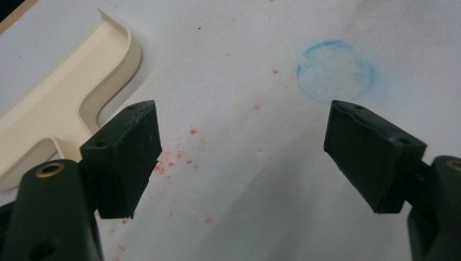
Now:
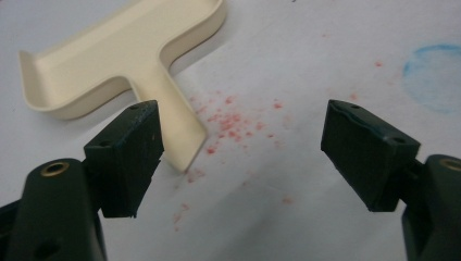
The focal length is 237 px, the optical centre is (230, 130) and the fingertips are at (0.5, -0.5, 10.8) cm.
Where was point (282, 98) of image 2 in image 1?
[196, 123]
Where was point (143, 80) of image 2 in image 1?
[66, 139]
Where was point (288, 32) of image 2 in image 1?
[197, 58]
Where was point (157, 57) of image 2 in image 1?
[77, 113]
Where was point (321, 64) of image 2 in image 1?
[227, 83]
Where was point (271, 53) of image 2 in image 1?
[184, 83]
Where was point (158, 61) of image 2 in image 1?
[78, 117]
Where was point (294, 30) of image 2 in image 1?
[201, 56]
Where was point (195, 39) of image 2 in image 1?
[114, 85]
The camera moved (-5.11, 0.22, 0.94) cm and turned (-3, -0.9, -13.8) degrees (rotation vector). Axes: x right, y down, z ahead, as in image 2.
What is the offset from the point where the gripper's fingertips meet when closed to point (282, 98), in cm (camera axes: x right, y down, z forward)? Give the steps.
Match in image 1: (196, 123)
Lens distortion: small
Without the rotation = (196, 123) rotated by (3, 0.9, 13.8) degrees = (204, 103)
Shift in x = 204 - 282 = -78 px
Pixels from centre = 204 - 230 = -26 px
Depth = (focal length * move right - pixels from centre * move ahead) / shift = (237 * (-5.11) - (-26) * 0.94) / (-78) = (-1211.07 - (-24.44)) / (-78) = -1186.63 / (-78) = 15.2 cm
Right of the camera = (x - centre x) * depth / focal length = (282 - 230) * 15.2 / 237 = 3.3 cm
Down from the camera = (y - centre y) * depth / focal length = (98 - 130) * 15.2 / 237 = -2.1 cm
From the fingertips = (right, down, depth) - fingertips = (3.3, -2.1, 15.2) - (0.5, -0.5, 10.8) = (2.8, -1.6, 4.4) cm
Between the fingers? no
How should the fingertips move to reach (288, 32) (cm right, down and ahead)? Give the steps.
Match in image 1: (197, 58)
Lens distortion: small
Without the rotation = (197, 58) rotated by (3, 0.9, 13.8) degrees = (220, 39)
Shift in x = 220 - 288 = -68 px
Pixels from centre = 220 - 230 = -10 px
Depth = (focal length * move right - pixels from centre * move ahead) / shift = (237 * (-5.11) - (-10) * 0.94) / (-68) = (-1211.07 - (-9.4)) / (-68) = -1201.67 / (-68) = 17.7 cm
Right of the camera = (x - centre x) * depth / focal length = (288 - 230) * 17.7 / 237 = 4.3 cm
Down from the camera = (y - centre y) * depth / focal length = (32 - 130) * 17.7 / 237 = -7.3 cm
From the fingertips = (right, down, depth) - fingertips = (4.3, -7.3, 17.7) - (0.5, -0.5, 10.8) = (3.8, -6.8, 6.9) cm
Between the fingers? no
